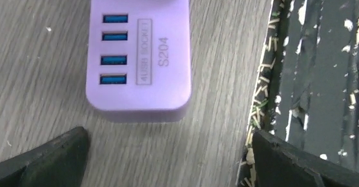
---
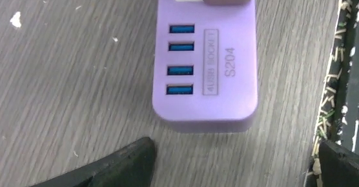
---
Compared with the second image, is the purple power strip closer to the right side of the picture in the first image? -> No
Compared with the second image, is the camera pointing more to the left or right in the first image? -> Right
